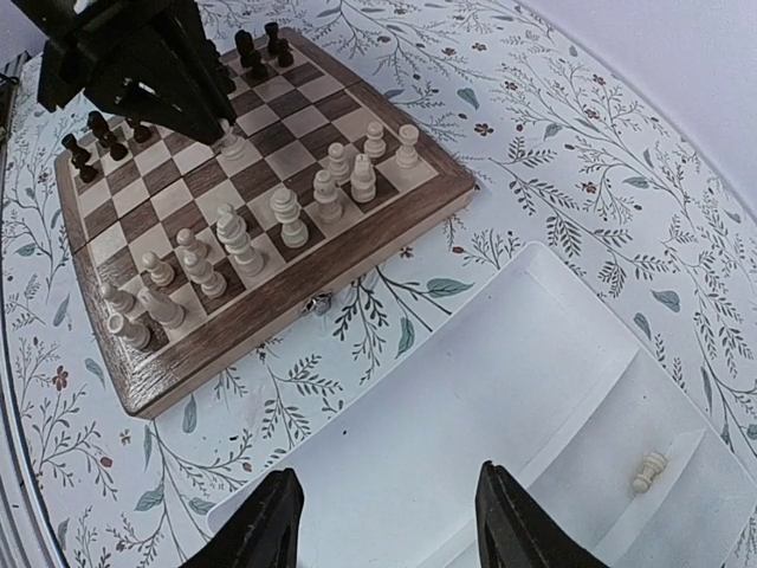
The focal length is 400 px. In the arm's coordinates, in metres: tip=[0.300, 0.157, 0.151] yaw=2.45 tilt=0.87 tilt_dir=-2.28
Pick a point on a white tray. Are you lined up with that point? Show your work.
White tray: at (535, 383)
Where the gripper would land if lowered vertically: (379, 468)
Offset right in the image ≈ 0.101 m
Offset up in the image ≈ 0.047 m
Image right, in the arm's axes = (cos(yaw), sin(yaw)) = (cos(2.45), sin(2.45)) = (-0.770, 0.638)
Image up, in the arm's axes = (-sin(yaw), cos(yaw)) = (-0.638, -0.770)
Move = offset right × image right + offset up × image up = 0.101 × (-0.770, 0.638) + 0.047 × (-0.638, -0.770) = (-0.108, 0.028) m
Target = tip + move = (0.300, 0.157) + (-0.108, 0.028) = (0.192, 0.185) m
Distance to move = √((-0.108)² + 0.028²) = 0.112 m
Lined up (within 0.02 m)? 0.112 ≥ 0.02, so no
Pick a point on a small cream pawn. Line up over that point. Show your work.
Small cream pawn: at (122, 301)
Where the gripper would land if lowered vertically: (379, 468)
Offset right in the image ≈ -0.170 m
Offset up in the image ≈ 0.096 m
Image right, in the arm's axes = (cos(yaw), sin(yaw)) = (cos(2.45), sin(2.45)) = (-0.770, 0.638)
Image up, in the arm's axes = (-sin(yaw), cos(yaw)) = (-0.638, -0.770)
Move = offset right × image right + offset up × image up = -0.170 × (-0.770, 0.638) + 0.096 × (-0.638, -0.770) = (0.070, -0.182) m
Target = tip + move = (0.300, 0.157) + (0.070, -0.182) = (0.370, -0.025) m
Distance to move = √(0.070² + (-0.182)²) = 0.195 m
Lined up before moving (within 0.02 m)? 0.195 ≥ 0.02, so no
